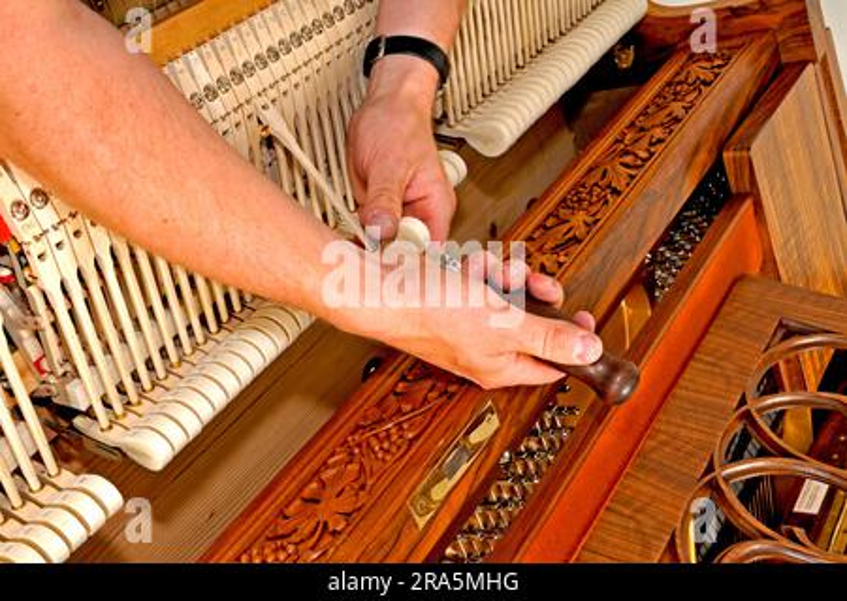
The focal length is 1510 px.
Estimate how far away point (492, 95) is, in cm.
129.1
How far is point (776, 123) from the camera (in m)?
1.25
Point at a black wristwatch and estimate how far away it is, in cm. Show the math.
Pixel: (407, 49)
Opposite edges: (367, 48), (448, 59)
Apparent size = sqrt((448 - 367)**2 + (59 - 48)**2) = 82 px
Physical size ~ 6.0 cm
Distance = focal length * physical size / apparent size = 1510 * 6.0 / 82 = 110.5 cm
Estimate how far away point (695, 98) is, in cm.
126.7
